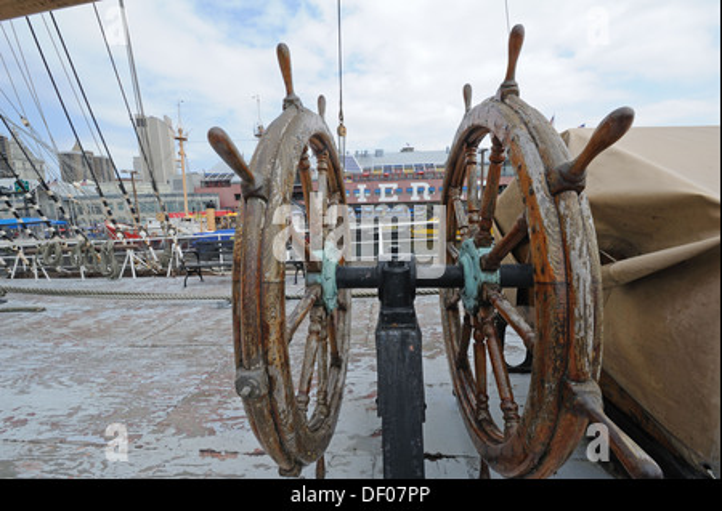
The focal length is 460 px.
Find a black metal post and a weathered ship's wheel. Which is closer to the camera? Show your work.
Black metal post: at (400, 372), depth ≈ 172.9 cm
Weathered ship's wheel: at (549, 292), depth ≈ 140.9 cm
Compare the depths: 140.9 < 172.9
Closer to the camera: weathered ship's wheel
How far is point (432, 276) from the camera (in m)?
1.97
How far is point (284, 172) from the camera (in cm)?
159.1
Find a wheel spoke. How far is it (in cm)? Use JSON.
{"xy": [501, 377], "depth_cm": 190.5}
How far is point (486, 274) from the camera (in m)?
1.97
